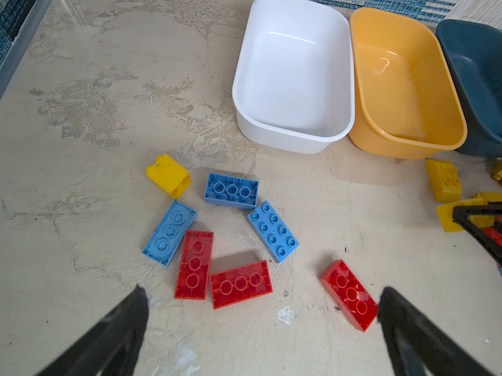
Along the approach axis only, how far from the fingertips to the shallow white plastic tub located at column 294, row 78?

35.8 cm.

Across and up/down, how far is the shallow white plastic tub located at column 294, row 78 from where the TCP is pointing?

5.7 cm to the right; 2.3 cm up.

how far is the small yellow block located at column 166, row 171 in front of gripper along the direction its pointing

18.6 cm.

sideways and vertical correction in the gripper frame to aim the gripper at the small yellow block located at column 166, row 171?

11.1 cm to the left; 4.9 cm down.

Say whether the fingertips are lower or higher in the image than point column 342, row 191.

Lower.

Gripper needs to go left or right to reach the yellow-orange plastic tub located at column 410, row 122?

Right.

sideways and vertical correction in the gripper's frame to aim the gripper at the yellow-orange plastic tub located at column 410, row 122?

25.7 cm to the right; 4.1 cm down.

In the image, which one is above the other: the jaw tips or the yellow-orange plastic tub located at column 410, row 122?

The yellow-orange plastic tub located at column 410, row 122.

